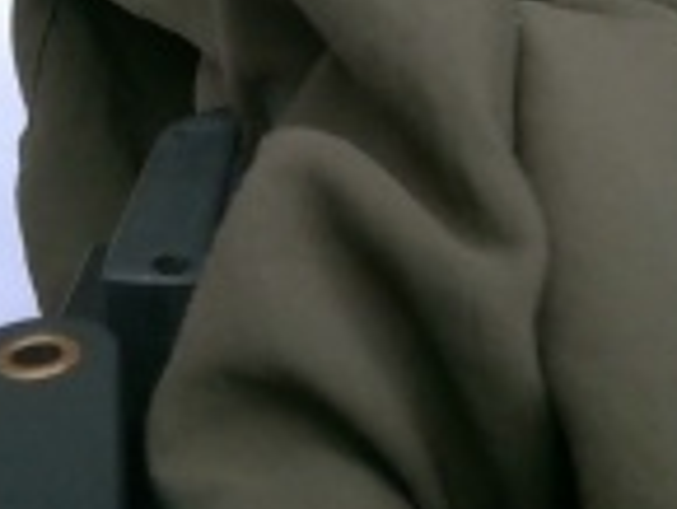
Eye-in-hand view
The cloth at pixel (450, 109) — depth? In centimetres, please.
It's about 7.5 centimetres away.
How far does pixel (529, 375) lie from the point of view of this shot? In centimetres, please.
I'd say 6.8 centimetres.
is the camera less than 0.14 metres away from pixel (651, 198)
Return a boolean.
true
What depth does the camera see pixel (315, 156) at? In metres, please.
It's about 0.075 metres away.
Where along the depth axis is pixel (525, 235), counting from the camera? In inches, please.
That's 2.8 inches.
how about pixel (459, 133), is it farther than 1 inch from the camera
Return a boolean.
true
